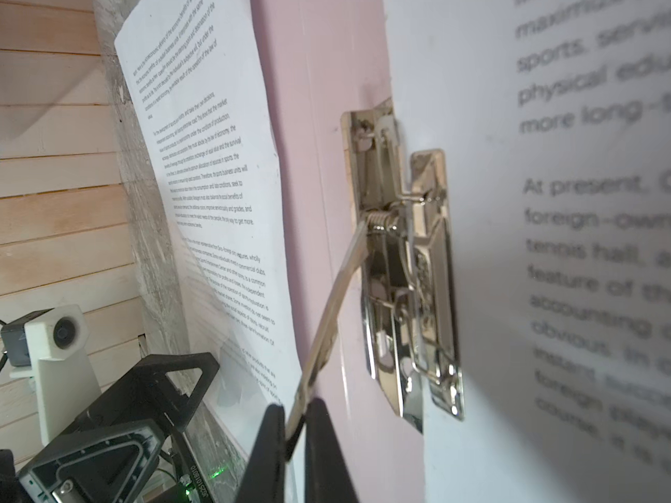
> Compared with the spot at pixel 366,31, is the spot at pixel 16,417 closer to the camera? Yes or no?
no
> More than 30 centimeters between the camera and the spot at pixel 244,101? Yes or no?
no
> Distance from camera to the spot at pixel 3,100: does it exceed 90 centimeters? Yes or no?
no
